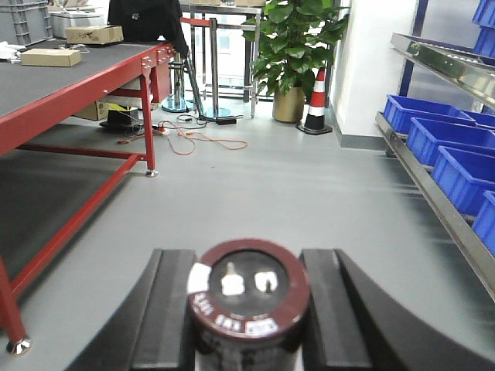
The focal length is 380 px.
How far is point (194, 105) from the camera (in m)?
3.44
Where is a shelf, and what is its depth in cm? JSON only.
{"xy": [445, 212], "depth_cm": 159.5}
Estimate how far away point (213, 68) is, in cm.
315.3
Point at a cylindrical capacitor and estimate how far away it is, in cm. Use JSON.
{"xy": [247, 290], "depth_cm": 9.1}
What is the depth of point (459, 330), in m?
1.45
